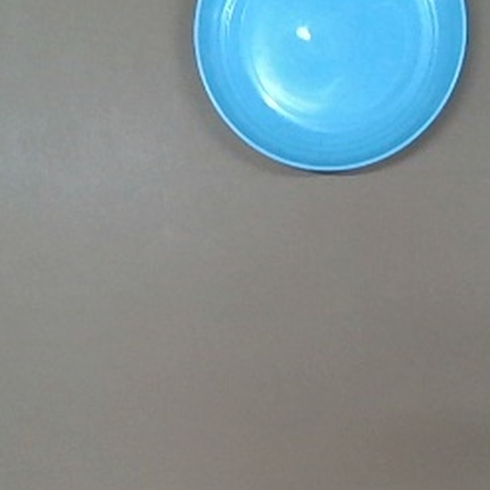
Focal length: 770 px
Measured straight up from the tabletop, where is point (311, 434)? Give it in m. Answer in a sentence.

It's 0.000 m up.

